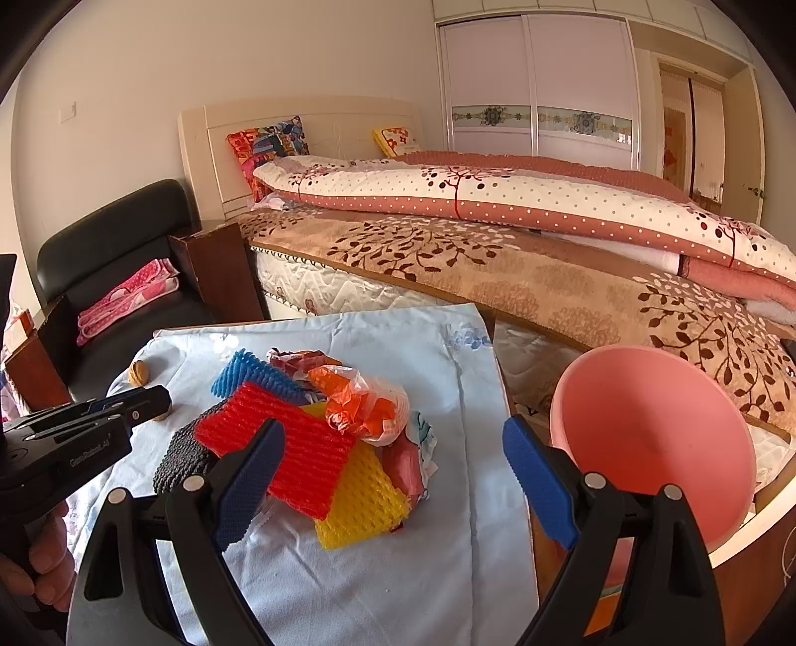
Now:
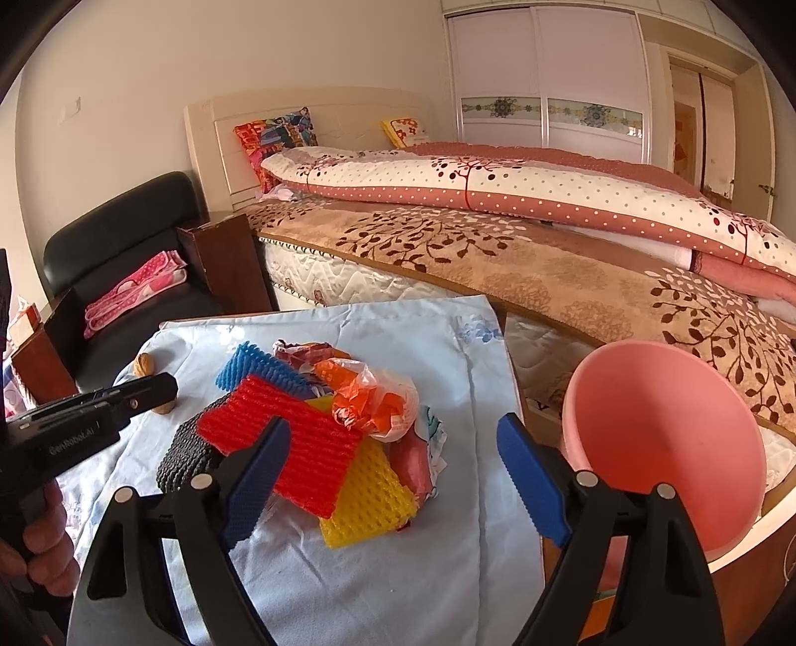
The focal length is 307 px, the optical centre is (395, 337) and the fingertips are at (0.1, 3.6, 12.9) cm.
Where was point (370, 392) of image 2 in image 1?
[363, 397]
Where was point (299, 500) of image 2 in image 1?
[295, 502]
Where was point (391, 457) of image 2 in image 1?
[383, 460]
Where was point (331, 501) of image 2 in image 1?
[326, 503]
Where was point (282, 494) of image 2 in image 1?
[278, 497]
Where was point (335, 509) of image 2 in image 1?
[329, 511]
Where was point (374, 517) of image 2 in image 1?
[368, 519]
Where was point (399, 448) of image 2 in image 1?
[391, 452]
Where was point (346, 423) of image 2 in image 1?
[339, 428]
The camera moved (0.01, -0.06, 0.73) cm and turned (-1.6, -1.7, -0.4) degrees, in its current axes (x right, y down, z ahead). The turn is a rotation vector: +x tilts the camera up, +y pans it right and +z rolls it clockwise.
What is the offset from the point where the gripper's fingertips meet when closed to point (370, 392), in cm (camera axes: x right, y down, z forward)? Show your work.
Same point in image 1: (363, 397)
Lens distortion: small
With the camera's turn undone = (363, 397) rotated by (1.6, 1.7, 0.4) degrees = (372, 388)
Disparity in y = 388 - 392 = -4 px, too small to triangulate
Depth ≈ 17.6 cm
Right of the camera = (x - centre x) * depth / focal length = (370 - 395) * 17.6 / 307 = -1.4 cm
Down from the camera = (y - centre y) * depth / focal length = (392 - 337) * 17.6 / 307 = 3.2 cm
From the fingertips = (right, down, depth) - fingertips = (-1.4, 3.2, 17.6) - (0.1, 3.6, 12.9) = (-1.5, -0.4, 4.7) cm
Is that point where the fingertips would close? no
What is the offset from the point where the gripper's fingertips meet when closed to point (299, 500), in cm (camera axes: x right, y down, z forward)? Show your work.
Same point in image 1: (295, 502)
Lens distortion: too large to triangulate
Depth ≈ 14.4 cm
Right of the camera ≈ -5.2 cm
Down from the camera ≈ 8.8 cm
From the fingertips = (right, down, depth) - fingertips = (-5.2, 8.8, 14.4) - (0.1, 3.6, 12.9) = (-5.3, 5.2, 1.5) cm
Is that point where the fingertips would close? no
